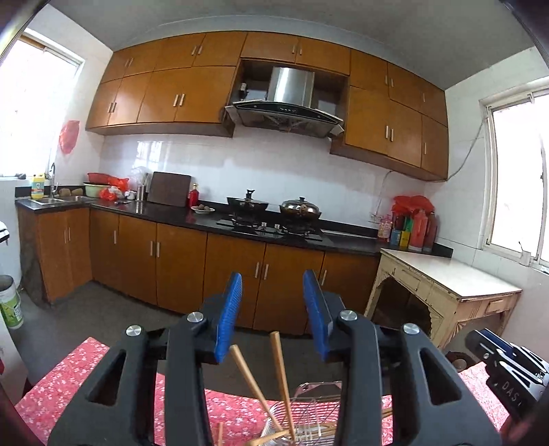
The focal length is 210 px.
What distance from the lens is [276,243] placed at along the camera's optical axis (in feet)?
4.107

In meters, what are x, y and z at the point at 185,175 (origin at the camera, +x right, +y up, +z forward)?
(-0.770, 0.414, 1.698)

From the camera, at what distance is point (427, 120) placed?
4.347 ft

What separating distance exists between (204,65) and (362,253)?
1.822 metres

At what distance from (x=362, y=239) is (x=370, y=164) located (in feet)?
2.275

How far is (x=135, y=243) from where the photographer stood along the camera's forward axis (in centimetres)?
124.8

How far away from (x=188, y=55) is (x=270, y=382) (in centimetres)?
238.8

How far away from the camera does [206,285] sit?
1.293 meters

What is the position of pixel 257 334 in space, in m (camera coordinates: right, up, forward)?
(-0.120, -0.788, 1.350)

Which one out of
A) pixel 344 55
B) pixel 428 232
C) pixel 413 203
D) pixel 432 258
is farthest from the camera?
pixel 413 203

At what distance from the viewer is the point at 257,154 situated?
1.719 m

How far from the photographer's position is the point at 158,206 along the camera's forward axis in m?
1.565

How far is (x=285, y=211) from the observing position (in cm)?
145.4

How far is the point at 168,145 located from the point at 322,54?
1.567 metres

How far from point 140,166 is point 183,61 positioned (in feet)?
3.459

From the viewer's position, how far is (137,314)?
1.183 metres

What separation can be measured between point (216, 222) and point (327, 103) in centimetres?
140.8

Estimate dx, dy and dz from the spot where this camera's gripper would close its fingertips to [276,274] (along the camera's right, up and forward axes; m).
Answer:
(0.014, -0.280, 1.149)

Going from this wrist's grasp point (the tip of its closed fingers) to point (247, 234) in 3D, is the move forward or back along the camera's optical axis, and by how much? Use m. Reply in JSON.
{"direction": "forward", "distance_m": 1.115}

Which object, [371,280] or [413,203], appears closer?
[371,280]

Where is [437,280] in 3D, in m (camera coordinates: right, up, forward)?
(0.671, -0.235, 0.655)

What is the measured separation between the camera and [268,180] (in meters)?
1.745

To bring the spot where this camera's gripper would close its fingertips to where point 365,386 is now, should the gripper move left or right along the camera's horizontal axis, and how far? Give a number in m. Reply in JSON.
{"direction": "right", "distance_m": 0.025}

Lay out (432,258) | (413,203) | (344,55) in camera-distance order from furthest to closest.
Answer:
(413,203) > (344,55) > (432,258)

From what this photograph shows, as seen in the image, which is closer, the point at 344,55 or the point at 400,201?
the point at 344,55

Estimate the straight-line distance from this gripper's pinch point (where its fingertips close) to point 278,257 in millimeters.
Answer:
1147
